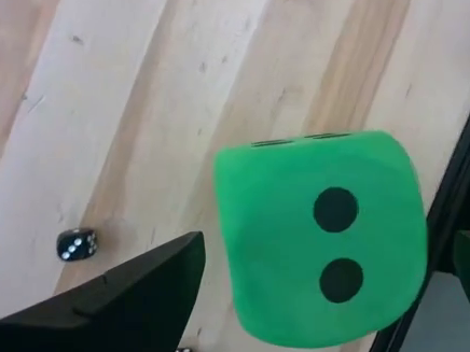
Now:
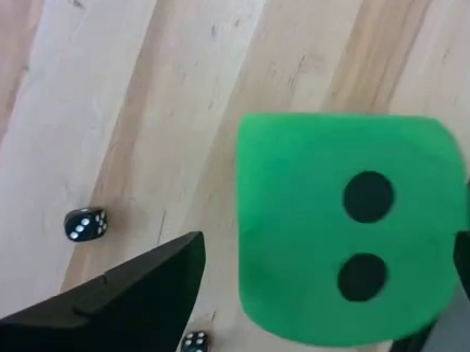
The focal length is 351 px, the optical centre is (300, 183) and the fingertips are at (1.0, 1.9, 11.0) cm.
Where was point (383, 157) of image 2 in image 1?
[346, 174]
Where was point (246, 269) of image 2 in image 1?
[237, 278]
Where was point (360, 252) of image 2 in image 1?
[338, 257]
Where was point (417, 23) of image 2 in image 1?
[383, 63]
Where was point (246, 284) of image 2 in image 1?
[238, 292]
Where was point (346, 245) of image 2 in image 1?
[322, 253]
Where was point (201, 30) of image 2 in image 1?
[191, 66]
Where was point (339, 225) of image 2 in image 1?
[313, 235]
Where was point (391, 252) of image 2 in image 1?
[363, 256]
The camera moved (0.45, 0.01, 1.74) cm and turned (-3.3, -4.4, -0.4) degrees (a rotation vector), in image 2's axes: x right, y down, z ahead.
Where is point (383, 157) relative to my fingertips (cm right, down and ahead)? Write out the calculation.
In image 1: (346, 174)
Lens distortion: small
Without the rotation = (346, 174) rotated by (3.3, 4.4, 0.4) degrees = (374, 154)
Disparity in x = 374 - 383 = -9 px, too small to triangulate
Depth ~ 10.9 cm
Right of the camera = (x - centre x) * depth / focal length = (383 - 300) * 10.9 / 351 = 2.6 cm
Down from the camera = (y - centre y) * depth / focal length = (157 - 183) * 10.9 / 351 = -0.8 cm
Offset = (right, down, depth) - fingertips = (2.6, -0.8, 10.9) - (1.0, 1.9, 11.0) = (1.6, -2.7, -0.1) cm
Between the fingers? no
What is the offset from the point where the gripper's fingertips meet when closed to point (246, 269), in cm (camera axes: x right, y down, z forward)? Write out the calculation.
In image 1: (237, 278)
Lens distortion: small
Without the rotation = (237, 278) rotated by (3.3, 4.4, 0.4) degrees = (265, 255)
Disparity in x = 265 - 246 = 19 px
Pixels from centre = 265 - 300 = -35 px
Depth = (focal length * move right - pixels from centre * move ahead) / disparity = (351 * 0.45 - (-35) * 1.74) / 19 = (157.95 - (-60.9)) / 19 = 218.85 / 19 = 11.5 cm
Right of the camera = (x - centre x) * depth / focal length = (246 - 300) * 11.5 / 351 = -1.8 cm
Down from the camera = (y - centre y) * depth / focal length = (269 - 183) * 11.5 / 351 = 2.8 cm
Offset = (right, down, depth) - fingertips = (-1.8, 2.8, 11.5) - (1.0, 1.9, 11.0) = (-2.8, 0.9, 0.5) cm
Between the fingers? maybe
